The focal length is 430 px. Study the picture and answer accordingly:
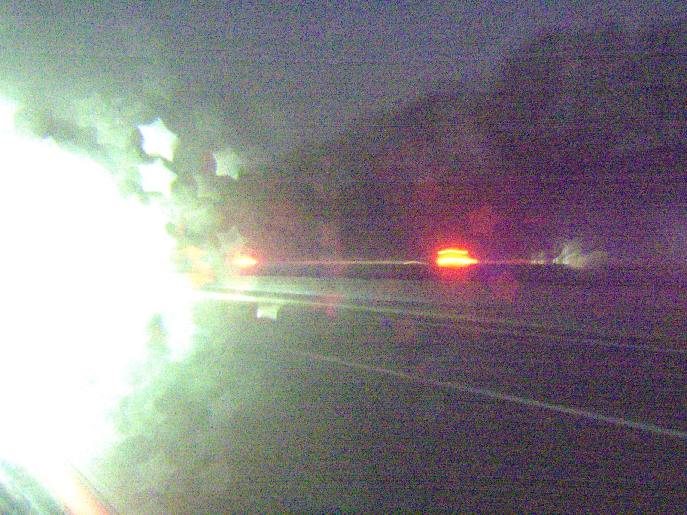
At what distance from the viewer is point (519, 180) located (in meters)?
44.8

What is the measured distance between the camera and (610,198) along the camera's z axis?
112 feet

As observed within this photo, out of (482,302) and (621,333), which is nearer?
(621,333)

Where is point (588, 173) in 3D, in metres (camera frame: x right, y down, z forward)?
(27.14, -9.08, 46.66)

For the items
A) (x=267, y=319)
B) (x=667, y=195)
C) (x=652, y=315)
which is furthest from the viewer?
(x=667, y=195)

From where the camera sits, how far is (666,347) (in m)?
6.82

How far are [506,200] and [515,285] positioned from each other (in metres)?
44.5

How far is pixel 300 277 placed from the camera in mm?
15480

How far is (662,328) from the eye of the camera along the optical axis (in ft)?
25.5

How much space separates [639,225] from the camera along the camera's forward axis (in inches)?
1241

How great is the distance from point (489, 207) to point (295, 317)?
44863mm

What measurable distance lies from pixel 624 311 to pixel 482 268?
4282 millimetres

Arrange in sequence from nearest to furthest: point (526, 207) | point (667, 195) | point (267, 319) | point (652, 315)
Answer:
point (652, 315) → point (267, 319) → point (667, 195) → point (526, 207)

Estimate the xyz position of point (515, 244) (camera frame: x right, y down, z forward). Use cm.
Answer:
(1600, -114, 3943)

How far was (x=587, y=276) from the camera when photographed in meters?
9.19

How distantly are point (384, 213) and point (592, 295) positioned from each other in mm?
47549

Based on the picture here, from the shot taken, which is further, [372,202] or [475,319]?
[372,202]

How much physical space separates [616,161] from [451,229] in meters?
19.6

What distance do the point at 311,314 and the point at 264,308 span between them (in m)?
2.25

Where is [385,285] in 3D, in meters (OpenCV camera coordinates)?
(1.23, 0.80, 12.56)

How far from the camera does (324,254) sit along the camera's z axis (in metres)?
51.8

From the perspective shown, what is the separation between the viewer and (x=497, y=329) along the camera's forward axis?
8.94m
